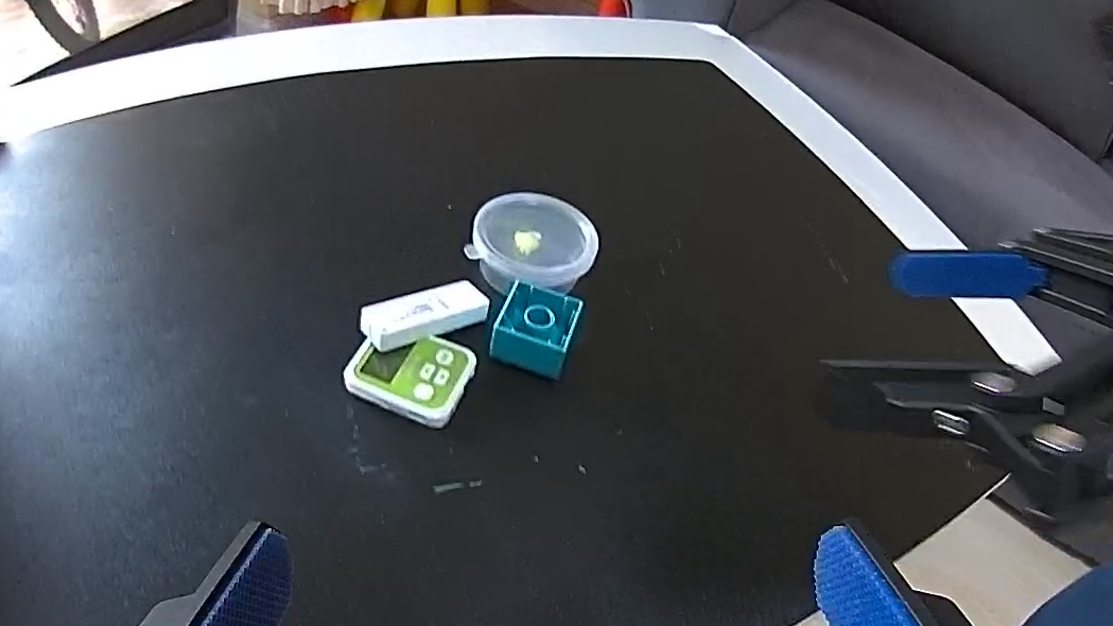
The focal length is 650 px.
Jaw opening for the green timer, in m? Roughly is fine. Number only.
0.05
